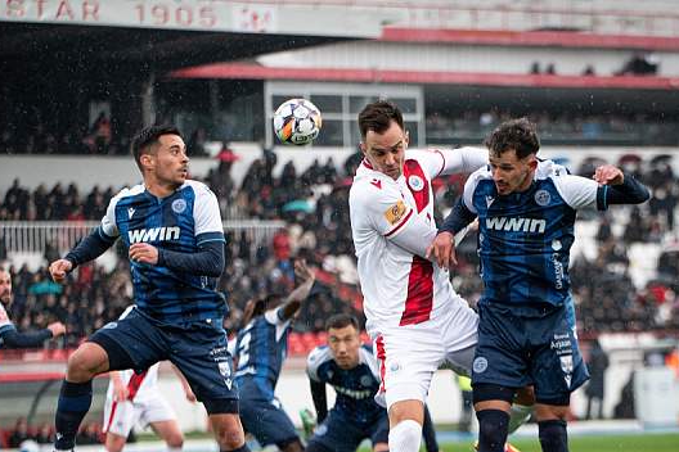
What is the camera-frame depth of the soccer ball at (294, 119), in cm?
1290.6
